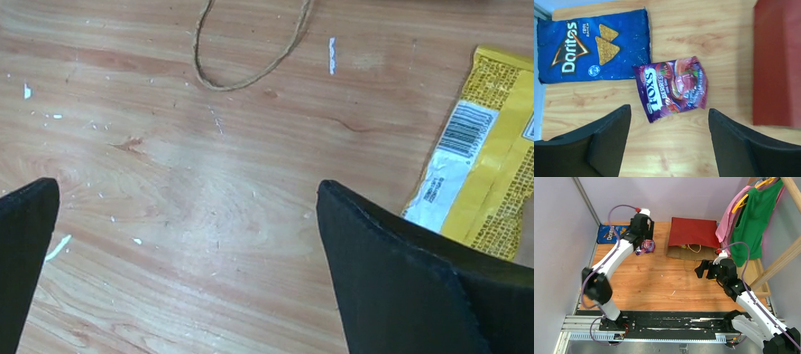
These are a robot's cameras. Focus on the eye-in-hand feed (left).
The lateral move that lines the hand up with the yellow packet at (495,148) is 0.160 m right.
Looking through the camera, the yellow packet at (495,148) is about 0.229 m away.
